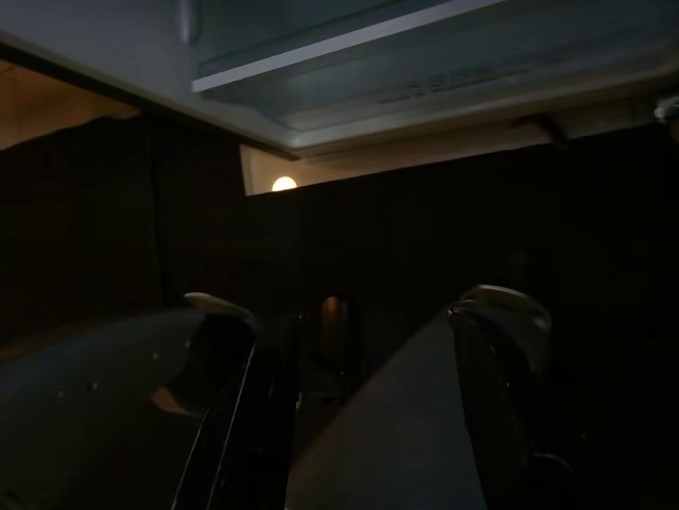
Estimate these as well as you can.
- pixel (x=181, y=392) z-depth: 36.2 cm
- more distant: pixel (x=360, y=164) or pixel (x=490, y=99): pixel (x=360, y=164)
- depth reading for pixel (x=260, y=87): 43.2 cm
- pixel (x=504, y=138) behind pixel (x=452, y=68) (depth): 14.3 cm
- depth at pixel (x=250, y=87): 42.9 cm
